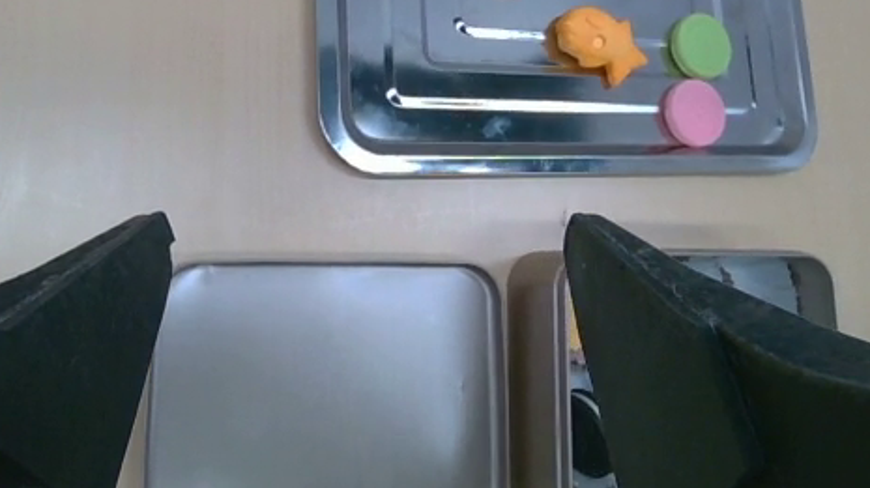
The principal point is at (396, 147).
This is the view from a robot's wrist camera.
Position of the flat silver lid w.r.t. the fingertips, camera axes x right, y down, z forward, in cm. (-3.1, 12.2, 22.3)
